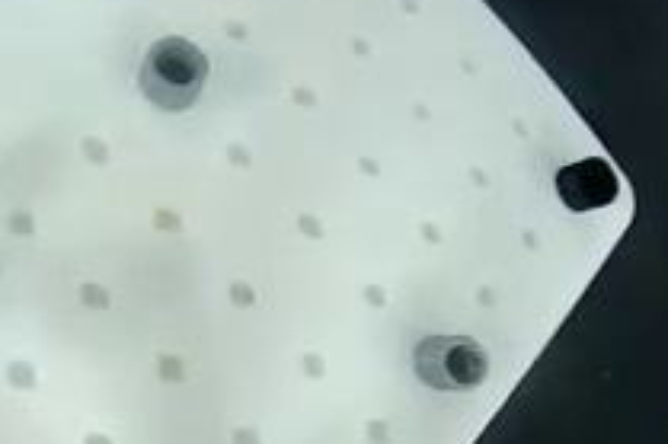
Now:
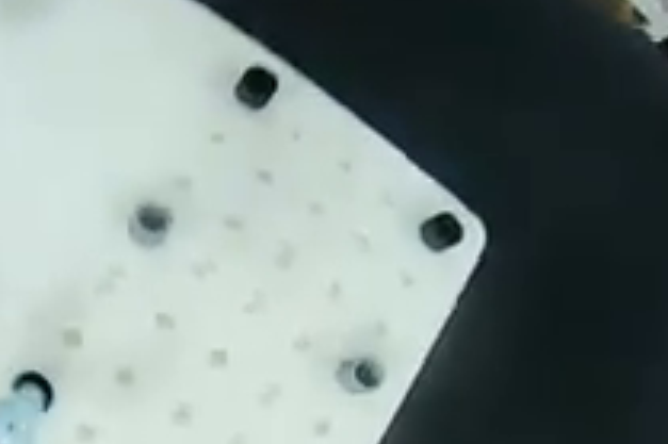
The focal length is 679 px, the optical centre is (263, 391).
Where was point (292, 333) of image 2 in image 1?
[360, 279]
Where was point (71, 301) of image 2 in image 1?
[34, 169]
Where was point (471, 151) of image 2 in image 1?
[624, 97]
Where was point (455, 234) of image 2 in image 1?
[603, 192]
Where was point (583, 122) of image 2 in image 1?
out of view
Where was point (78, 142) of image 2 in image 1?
out of view
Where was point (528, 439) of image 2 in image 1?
out of view
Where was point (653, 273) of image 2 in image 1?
out of view
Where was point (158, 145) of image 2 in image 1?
out of view
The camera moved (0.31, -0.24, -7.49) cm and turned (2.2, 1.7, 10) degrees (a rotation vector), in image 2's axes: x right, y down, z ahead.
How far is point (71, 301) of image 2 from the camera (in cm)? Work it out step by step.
Same point in image 1: (34, 169)
Lens distortion: too large to triangulate
Depth ~ 19.2 cm
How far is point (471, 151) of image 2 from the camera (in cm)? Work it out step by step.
Same point in image 1: (624, 97)
Lens distortion: too large to triangulate
Depth ~ 24.6 cm
